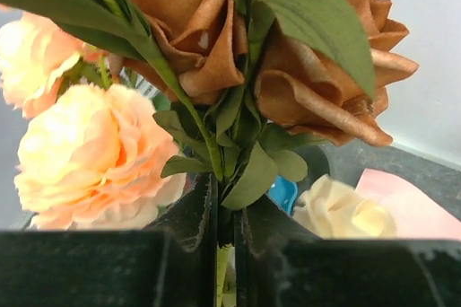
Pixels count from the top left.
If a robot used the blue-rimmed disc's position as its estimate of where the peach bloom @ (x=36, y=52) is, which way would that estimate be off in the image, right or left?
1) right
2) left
1
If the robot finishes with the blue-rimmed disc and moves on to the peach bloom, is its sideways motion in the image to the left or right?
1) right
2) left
2
